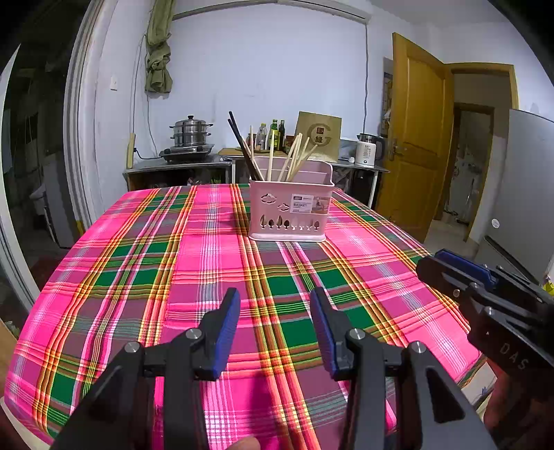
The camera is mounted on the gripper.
The range from the camera to the brown board @ [319, 137] is one thousand two hundred nine millimetres.
Comparing how far pixel [245, 252] and the wooden door @ [419, 138] are from the camera, the farther is the wooden door @ [419, 138].
Of the white kettle @ [369, 151] and the pink plastic utensil basket @ [291, 211], the one farther from the camera is the white kettle.
Behind the plaid tablecloth @ [173, 277], at a greater camera distance, sits the steamer pot @ [190, 137], by nine hundred forty-seven millimetres.
